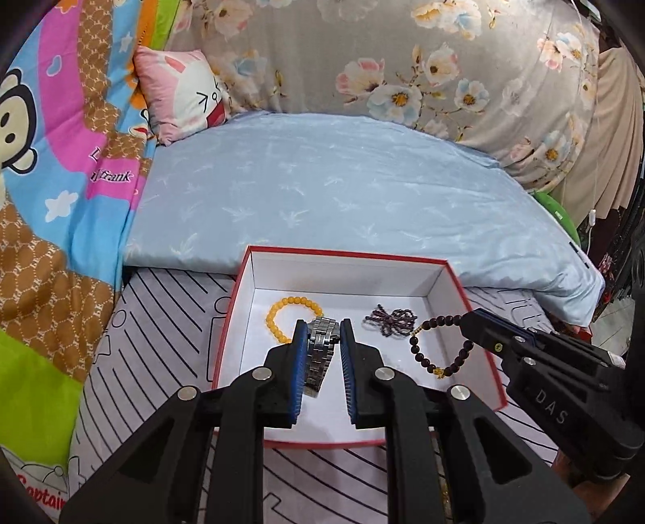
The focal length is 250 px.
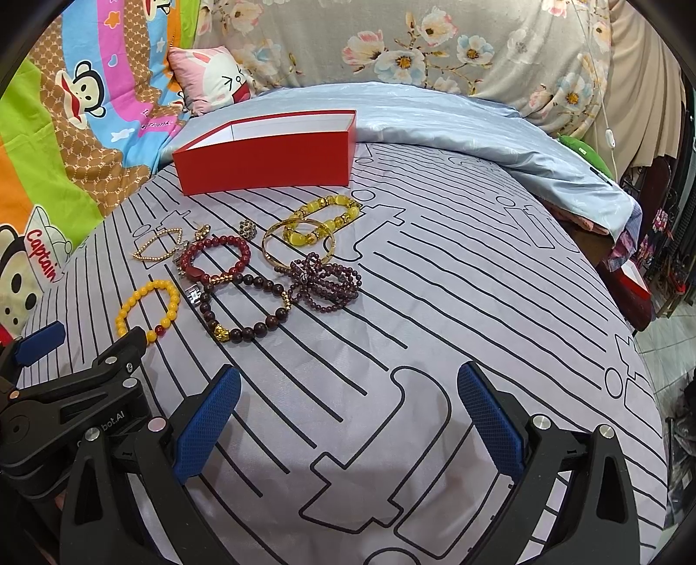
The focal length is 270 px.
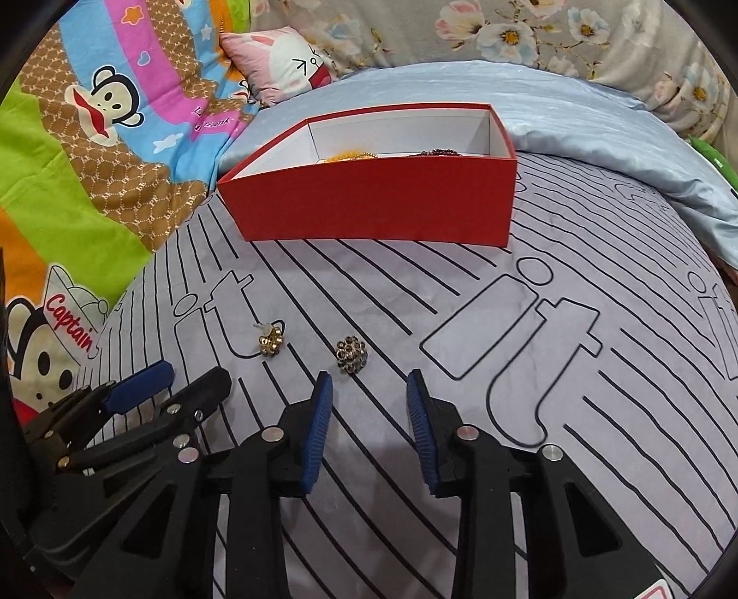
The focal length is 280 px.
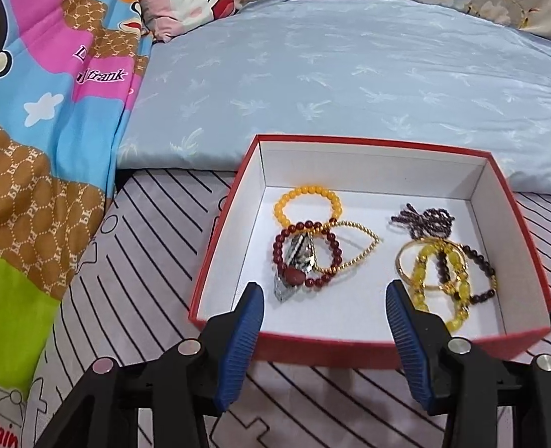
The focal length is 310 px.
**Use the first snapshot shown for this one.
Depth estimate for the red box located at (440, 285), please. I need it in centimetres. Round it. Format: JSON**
{"answer_cm": 28}

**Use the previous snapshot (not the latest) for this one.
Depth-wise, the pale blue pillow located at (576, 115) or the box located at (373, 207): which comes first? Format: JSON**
{"answer": "box"}

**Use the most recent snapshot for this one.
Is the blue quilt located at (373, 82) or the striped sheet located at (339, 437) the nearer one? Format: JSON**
{"answer": "striped sheet"}

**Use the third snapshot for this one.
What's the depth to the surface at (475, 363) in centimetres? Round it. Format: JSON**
{"answer_cm": 13}

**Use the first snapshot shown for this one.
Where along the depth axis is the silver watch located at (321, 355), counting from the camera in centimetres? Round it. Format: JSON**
{"answer_cm": 12}

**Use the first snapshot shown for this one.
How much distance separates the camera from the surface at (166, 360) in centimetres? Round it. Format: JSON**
{"answer_cm": 20}

